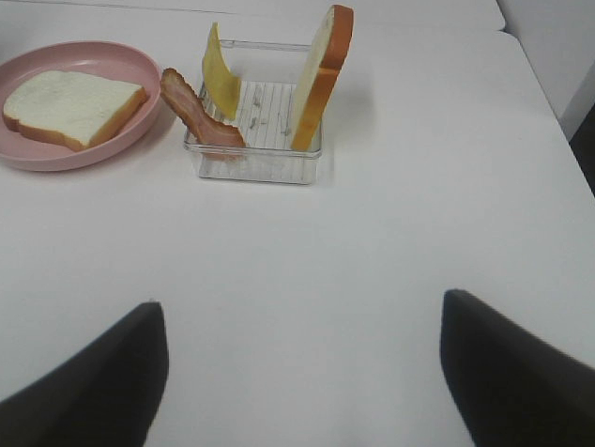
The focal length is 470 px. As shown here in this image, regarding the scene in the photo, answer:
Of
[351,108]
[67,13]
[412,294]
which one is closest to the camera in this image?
[412,294]

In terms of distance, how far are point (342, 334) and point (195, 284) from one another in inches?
5.08

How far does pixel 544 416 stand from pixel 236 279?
0.34 meters

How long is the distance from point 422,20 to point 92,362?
703 mm

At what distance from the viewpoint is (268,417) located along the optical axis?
0.34 metres

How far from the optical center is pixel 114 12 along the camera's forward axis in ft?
2.18

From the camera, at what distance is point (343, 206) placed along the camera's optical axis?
457 millimetres

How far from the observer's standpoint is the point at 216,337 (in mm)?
371

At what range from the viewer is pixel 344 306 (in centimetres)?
38.9

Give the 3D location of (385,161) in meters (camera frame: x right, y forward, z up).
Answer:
(0.093, 0.496, 0.065)

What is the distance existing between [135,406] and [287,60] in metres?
0.52

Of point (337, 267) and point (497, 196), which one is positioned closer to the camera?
point (337, 267)

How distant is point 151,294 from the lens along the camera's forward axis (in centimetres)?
39.3

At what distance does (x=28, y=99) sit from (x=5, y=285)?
0.721ft

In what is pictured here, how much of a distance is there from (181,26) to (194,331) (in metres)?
0.46

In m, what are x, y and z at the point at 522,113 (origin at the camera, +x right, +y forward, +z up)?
(0.263, 0.550, 0.129)

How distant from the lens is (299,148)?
19.10 inches

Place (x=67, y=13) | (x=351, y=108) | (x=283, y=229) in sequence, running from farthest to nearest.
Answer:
(x=67, y=13)
(x=351, y=108)
(x=283, y=229)

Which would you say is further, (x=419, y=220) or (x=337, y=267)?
(x=419, y=220)

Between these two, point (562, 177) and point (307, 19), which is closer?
point (562, 177)

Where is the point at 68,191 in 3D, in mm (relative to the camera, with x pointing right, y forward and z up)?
(-223, 460, 32)

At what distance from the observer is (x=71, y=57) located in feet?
1.87

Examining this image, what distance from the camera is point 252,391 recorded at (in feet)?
1.14
